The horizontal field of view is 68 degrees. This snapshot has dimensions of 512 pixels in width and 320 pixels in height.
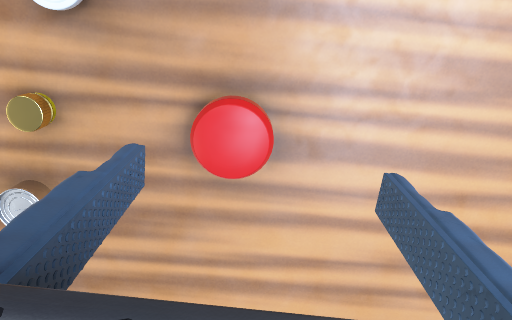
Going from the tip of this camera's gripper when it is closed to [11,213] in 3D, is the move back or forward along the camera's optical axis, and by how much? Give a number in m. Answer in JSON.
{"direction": "forward", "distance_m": 0.172}

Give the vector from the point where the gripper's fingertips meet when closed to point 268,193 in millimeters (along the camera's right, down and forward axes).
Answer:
(9, 24, 187)

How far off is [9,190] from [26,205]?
2.1 centimetres

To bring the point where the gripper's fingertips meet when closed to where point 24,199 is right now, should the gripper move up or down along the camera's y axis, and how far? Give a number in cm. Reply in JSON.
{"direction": "down", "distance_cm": 2.9}

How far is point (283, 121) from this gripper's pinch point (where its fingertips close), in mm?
171

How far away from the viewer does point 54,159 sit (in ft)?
1.259

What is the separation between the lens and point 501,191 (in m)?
0.393

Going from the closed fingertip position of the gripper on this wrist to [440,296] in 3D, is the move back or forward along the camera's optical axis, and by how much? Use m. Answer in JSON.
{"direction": "back", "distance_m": 0.072}

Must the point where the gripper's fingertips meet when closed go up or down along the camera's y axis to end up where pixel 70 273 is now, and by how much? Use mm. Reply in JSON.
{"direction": "down", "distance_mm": 27}

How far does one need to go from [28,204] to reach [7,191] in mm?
23

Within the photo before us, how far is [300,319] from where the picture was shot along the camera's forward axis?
75 mm

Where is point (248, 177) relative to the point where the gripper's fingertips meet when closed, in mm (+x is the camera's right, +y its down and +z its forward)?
(-12, 8, 181)

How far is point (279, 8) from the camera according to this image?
33.8 cm

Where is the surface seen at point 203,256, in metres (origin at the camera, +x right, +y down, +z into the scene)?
(-0.058, 0.107, 0.419)

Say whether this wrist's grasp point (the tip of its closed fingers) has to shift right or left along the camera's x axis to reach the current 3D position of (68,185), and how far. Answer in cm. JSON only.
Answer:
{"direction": "left", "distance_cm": 7.5}

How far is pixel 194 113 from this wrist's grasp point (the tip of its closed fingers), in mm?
181

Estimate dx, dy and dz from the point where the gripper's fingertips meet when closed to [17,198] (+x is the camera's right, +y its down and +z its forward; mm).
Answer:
(-240, 28, 167)

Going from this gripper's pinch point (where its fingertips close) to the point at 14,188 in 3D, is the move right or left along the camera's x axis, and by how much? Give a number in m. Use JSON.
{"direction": "left", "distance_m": 0.239}

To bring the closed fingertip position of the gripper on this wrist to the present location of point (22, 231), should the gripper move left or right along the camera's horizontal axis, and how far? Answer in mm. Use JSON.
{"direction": "left", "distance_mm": 73}

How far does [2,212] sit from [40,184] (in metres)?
0.044
